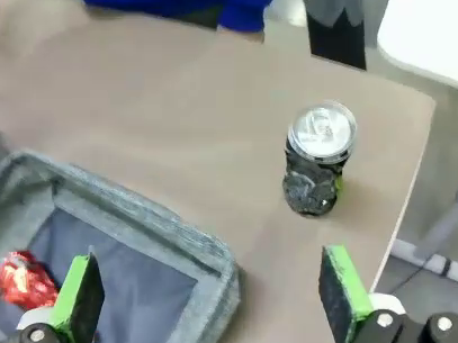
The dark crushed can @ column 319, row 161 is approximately 50 millimetres in width.
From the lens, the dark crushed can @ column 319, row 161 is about 312 millimetres away.
